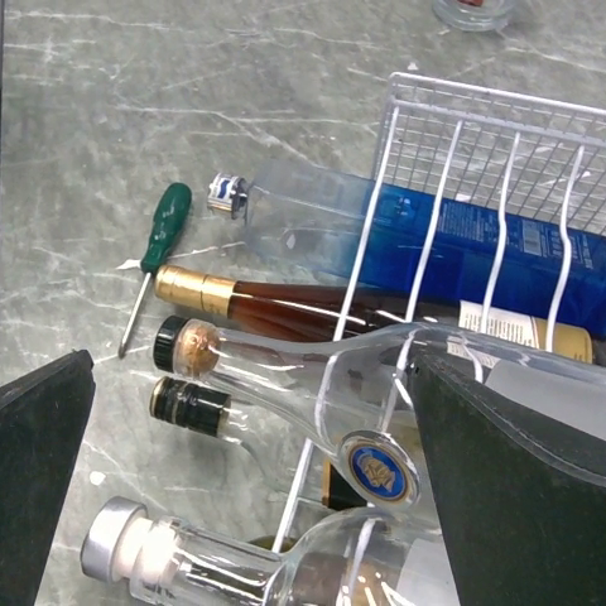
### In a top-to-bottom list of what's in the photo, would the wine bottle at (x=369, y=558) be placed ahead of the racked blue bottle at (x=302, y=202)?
No

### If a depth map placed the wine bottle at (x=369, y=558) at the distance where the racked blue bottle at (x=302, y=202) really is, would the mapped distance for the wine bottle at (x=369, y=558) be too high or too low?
Too high

